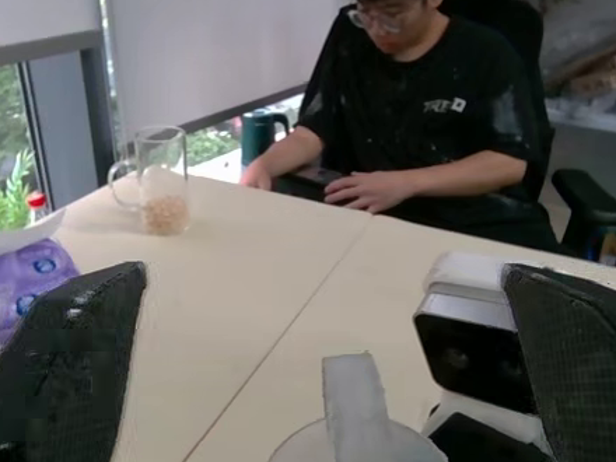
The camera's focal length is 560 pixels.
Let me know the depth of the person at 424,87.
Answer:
43.1in
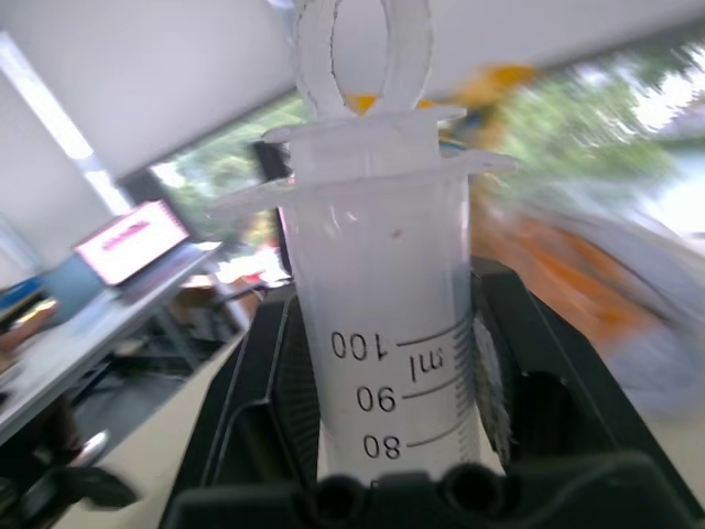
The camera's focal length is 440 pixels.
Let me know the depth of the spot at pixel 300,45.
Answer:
2.8in
